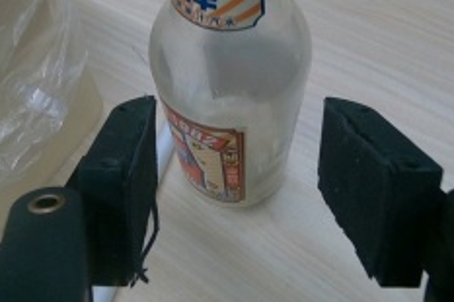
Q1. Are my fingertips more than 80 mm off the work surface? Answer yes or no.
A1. Yes.

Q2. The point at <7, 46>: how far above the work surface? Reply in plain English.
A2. It's 113 mm up.

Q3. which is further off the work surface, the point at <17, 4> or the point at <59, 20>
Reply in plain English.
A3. It's the point at <17, 4>.

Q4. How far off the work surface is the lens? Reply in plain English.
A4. It's 247 mm up.

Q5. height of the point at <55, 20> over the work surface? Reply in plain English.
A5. Its height is 104 mm.

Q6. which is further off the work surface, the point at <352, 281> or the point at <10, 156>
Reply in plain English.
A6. It's the point at <10, 156>.

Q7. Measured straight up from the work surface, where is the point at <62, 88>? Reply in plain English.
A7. Its height is 83 mm.

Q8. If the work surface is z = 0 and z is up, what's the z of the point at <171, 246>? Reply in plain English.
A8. It's 0 mm up.

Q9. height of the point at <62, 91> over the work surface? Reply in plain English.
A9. Its height is 83 mm.

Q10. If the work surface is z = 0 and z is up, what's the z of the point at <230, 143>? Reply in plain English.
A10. Its height is 97 mm.

